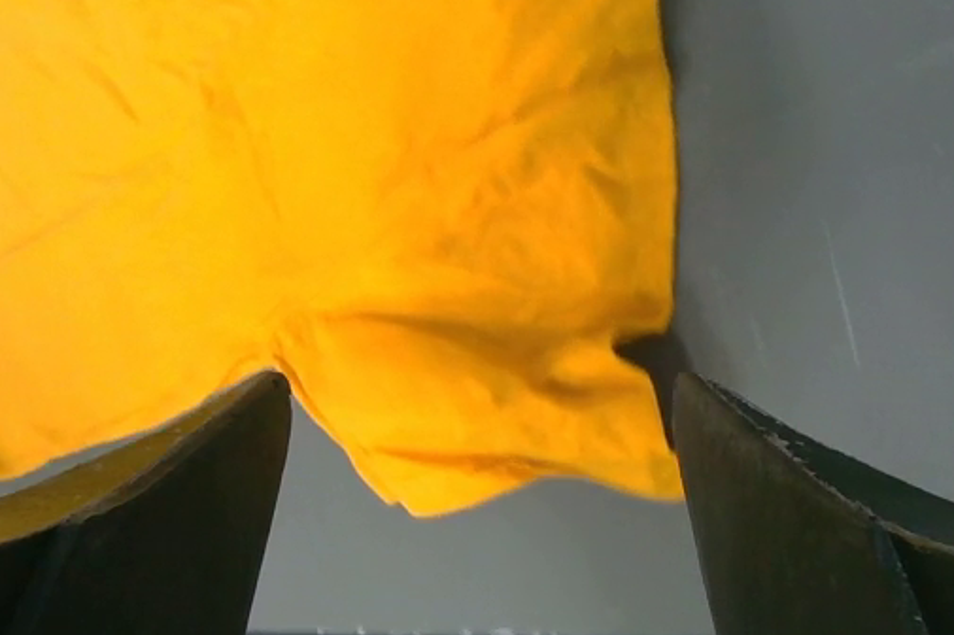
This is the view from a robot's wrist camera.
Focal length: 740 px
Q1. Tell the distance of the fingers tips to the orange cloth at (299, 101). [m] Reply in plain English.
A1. Distance from the fingertips to the orange cloth at (299, 101): 0.173 meters.

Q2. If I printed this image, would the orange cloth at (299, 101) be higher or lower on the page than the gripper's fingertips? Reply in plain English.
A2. In the image, the orange cloth at (299, 101) appears higher than the gripper's fingertips.

